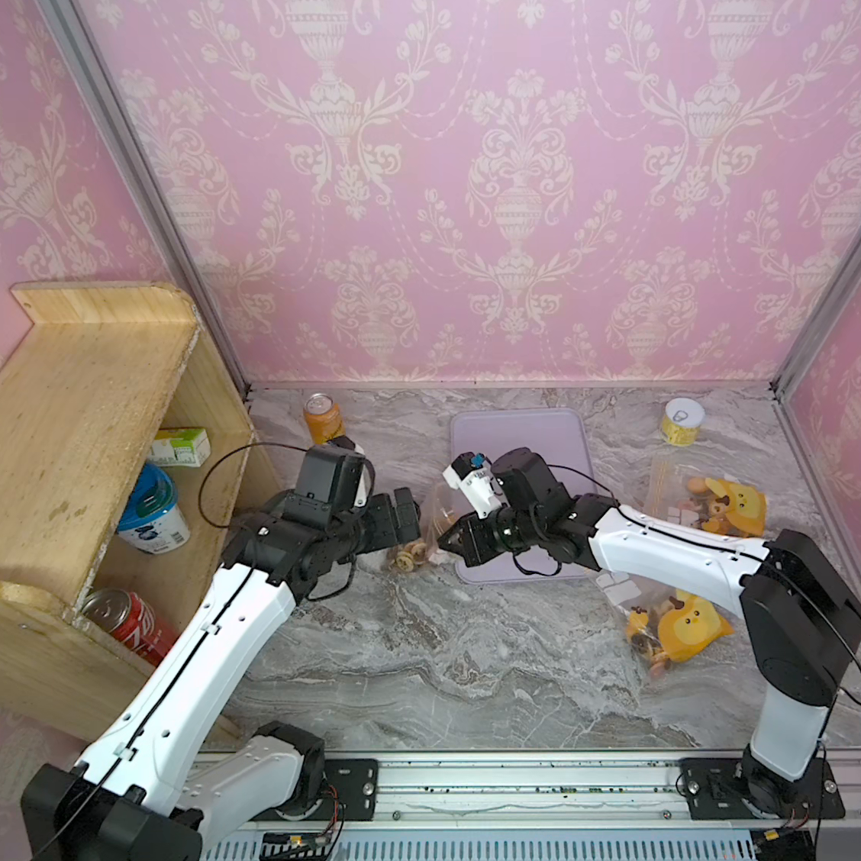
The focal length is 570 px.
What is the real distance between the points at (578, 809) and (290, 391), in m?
0.933
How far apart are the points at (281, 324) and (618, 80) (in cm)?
74.2
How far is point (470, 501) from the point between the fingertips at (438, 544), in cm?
10.7
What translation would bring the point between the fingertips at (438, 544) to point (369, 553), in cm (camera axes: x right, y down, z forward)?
-7.2, -1.7, -14.5
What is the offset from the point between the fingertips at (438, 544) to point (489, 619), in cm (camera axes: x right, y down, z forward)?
7.6, 13.4, 7.5
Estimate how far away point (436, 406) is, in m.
1.193
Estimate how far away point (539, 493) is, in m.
0.680
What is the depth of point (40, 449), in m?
0.581
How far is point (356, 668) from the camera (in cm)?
86.3
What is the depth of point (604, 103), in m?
0.826
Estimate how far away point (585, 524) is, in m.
0.638
